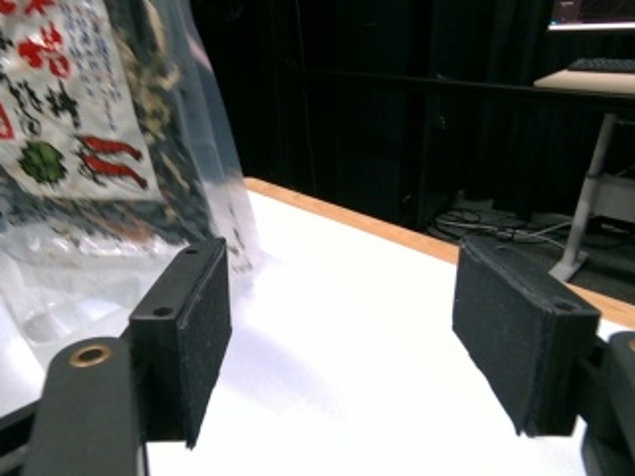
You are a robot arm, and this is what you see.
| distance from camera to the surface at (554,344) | 6.9cm |
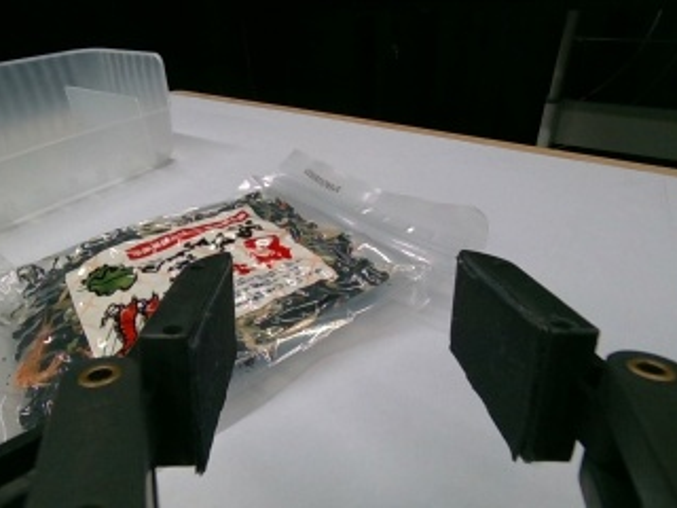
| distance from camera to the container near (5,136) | 40.5cm |
